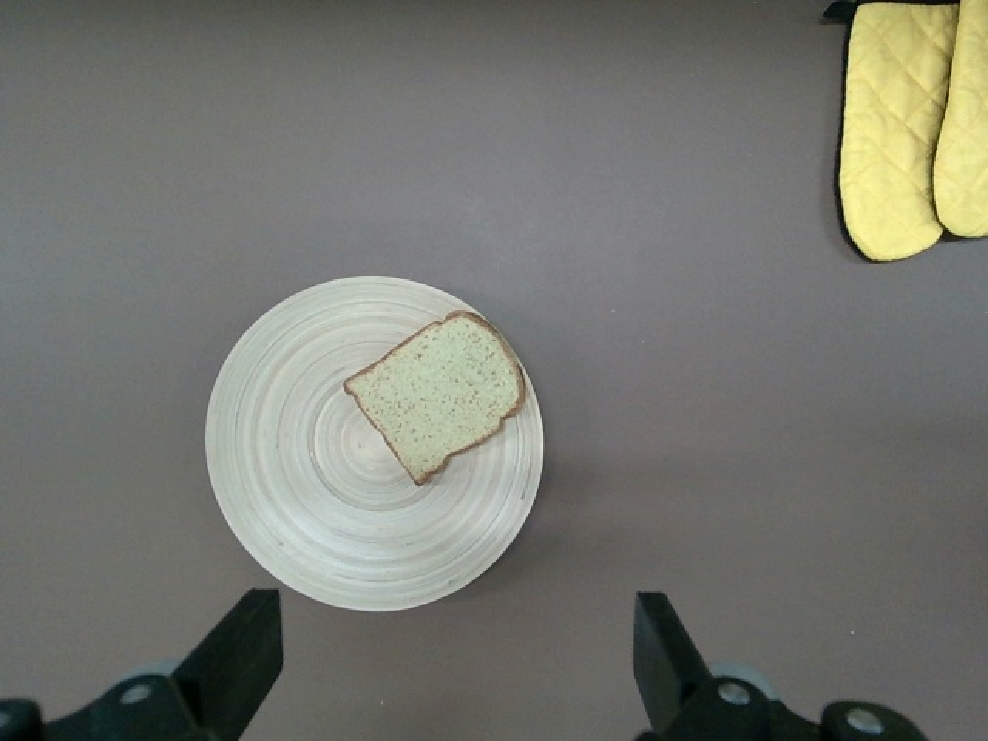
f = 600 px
Looking at the picture, what's the actual width of the bread, in m?

0.143 m

Could you tell me how far apart the plate at column 307, row 496 and the bread at column 439, row 395 really are, in m?

0.163 m

